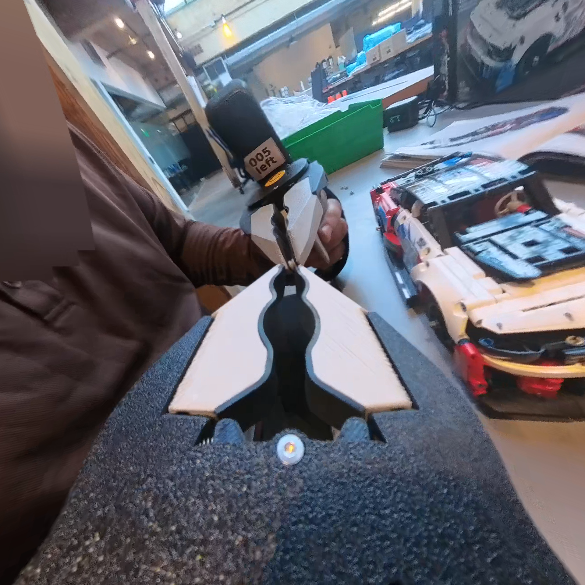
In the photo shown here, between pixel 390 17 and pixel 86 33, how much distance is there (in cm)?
483.5

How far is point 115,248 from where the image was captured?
0.248 meters

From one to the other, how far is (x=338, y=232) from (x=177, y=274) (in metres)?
0.212

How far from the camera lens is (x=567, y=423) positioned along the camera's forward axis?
0.128 metres

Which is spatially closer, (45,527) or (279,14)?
(45,527)

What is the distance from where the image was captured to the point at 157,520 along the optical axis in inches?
1.65

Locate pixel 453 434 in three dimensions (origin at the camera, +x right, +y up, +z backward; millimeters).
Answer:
(38, -34, -58)

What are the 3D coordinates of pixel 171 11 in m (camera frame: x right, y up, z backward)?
(-2.221, 5.185, -4.523)

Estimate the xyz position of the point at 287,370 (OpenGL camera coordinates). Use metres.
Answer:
(-0.005, -0.076, -0.239)

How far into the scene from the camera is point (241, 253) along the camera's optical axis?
355mm

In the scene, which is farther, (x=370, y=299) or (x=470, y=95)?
(x=470, y=95)

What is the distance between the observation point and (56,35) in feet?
2.246

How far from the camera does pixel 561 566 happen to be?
41mm

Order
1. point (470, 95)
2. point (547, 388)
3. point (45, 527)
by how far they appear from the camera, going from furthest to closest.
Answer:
point (470, 95)
point (45, 527)
point (547, 388)

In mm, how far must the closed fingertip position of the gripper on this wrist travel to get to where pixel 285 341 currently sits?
133

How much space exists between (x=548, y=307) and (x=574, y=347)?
2.1cm

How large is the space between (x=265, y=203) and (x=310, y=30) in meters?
6.956

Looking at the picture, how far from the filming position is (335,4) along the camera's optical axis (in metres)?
4.661

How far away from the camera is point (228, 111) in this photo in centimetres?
20.9

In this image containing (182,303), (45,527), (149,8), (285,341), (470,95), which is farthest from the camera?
(149,8)

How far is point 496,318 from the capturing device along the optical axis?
0.433 feet

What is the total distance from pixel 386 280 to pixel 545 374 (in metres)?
0.154

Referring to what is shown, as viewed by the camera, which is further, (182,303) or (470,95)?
(470,95)

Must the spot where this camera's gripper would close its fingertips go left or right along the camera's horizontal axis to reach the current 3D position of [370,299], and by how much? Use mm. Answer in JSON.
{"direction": "right", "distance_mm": 80}

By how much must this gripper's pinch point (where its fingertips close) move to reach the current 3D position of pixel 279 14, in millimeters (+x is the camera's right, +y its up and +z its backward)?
(-255, 5472, -4696)

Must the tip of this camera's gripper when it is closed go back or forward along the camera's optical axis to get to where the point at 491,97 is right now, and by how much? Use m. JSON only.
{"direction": "forward", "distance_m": 0.380}

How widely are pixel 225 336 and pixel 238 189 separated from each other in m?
5.189
